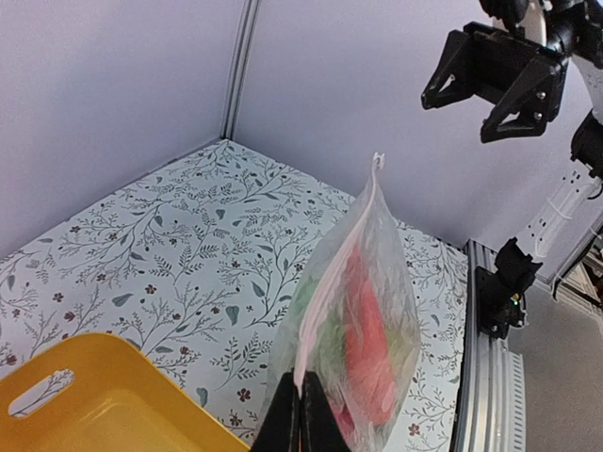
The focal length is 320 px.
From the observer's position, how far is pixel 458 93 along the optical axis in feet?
0.758

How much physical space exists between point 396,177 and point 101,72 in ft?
2.218

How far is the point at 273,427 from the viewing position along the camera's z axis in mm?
63

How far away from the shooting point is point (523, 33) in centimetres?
18.3

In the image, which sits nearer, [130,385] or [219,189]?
[130,385]

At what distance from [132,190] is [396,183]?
60.5 cm

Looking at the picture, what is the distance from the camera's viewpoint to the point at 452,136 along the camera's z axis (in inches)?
25.91

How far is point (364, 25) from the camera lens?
616mm

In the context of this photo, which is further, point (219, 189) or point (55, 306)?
point (219, 189)

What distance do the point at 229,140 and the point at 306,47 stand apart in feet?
1.066

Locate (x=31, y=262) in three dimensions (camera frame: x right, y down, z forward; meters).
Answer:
(-0.420, 0.063, 0.381)

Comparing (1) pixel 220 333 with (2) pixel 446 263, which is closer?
(1) pixel 220 333

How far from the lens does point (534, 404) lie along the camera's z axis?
0.392 m

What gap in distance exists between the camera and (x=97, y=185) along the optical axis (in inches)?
21.05

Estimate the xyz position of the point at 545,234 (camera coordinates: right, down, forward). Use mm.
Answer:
(436, 23, 451)

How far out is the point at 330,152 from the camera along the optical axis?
80.0 cm

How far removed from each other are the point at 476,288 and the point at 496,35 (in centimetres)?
54.1
